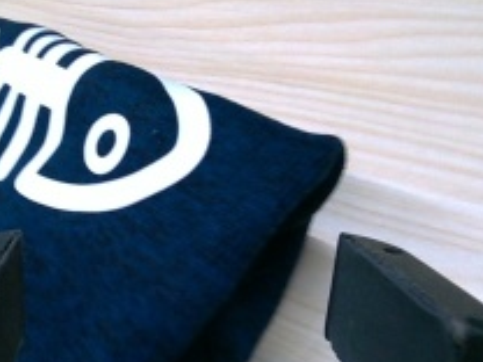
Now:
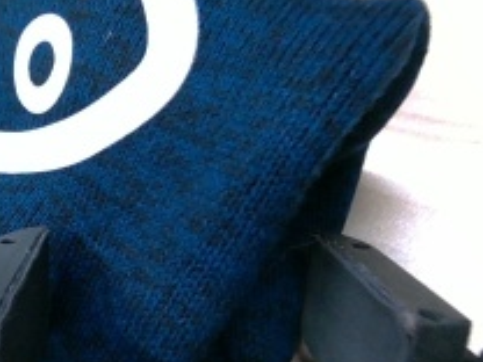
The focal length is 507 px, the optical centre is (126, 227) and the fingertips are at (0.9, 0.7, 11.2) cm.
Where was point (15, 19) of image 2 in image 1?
[89, 113]
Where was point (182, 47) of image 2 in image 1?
[199, 145]
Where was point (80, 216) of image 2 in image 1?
[117, 241]
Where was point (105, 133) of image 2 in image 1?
[142, 190]
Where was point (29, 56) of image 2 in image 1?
[97, 138]
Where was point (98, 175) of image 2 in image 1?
[133, 215]
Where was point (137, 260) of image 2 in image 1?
[159, 270]
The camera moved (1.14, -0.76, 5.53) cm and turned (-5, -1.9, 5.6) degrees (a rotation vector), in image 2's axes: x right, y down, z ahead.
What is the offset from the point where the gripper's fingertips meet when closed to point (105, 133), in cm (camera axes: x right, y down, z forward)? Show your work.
Match in image 1: (142, 190)
Lens distortion: small
With the camera's turn undone = (142, 190) rotated by (5, 1.9, -5.6) degrees = (153, 143)
Parallax in x = 153 - 105 = 48 px
Pixels from centre = 153 - 126 = 27 px
Depth = (focal length * move right - pixels from centre * move ahead) / parallax = (507 * 1.14 - 27 * 5.53) / 48 = (577.98 - 149.31) / 48 = 428.67 / 48 = 8.9 cm
Right of the camera = (x - centre x) * depth / focal length = (105 - 126) * 8.9 / 507 = -0.4 cm
Down from the camera = (y - centre y) * depth / focal length = (133 - 227) * 8.9 / 507 = -1.7 cm
Offset = (right, down, depth) - fingertips = (-0.4, -1.7, 8.9) - (0.9, 0.7, 11.2) = (-1.3, -2.4, -2.3) cm
If I closed now, would that point be between the fingertips? no
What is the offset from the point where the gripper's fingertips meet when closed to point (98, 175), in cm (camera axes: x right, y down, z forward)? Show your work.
Match in image 1: (133, 215)
Lens distortion: small
With the camera's turn undone = (133, 215) rotated by (5, 1.9, -5.6) degrees = (147, 169)
Parallax in x = 147 - 98 = 49 px
Pixels from centre = 147 - 126 = 21 px
Depth = (focal length * move right - pixels from centre * move ahead) / parallax = (507 * 1.14 - 21 * 5.53) / 49 = (577.98 - 116.13) / 49 = 461.85 / 49 = 9.4 cm
Right of the camera = (x - centre x) * depth / focal length = (98 - 126) * 9.4 / 507 = -0.5 cm
Down from the camera = (y - centre y) * depth / focal length = (175 - 227) * 9.4 / 507 = -1.0 cm
Offset = (right, down, depth) - fingertips = (-0.5, -1.0, 9.4) - (0.9, 0.7, 11.2) = (-1.4, -1.7, -1.8) cm
If I closed now, would that point be between the fingertips? no
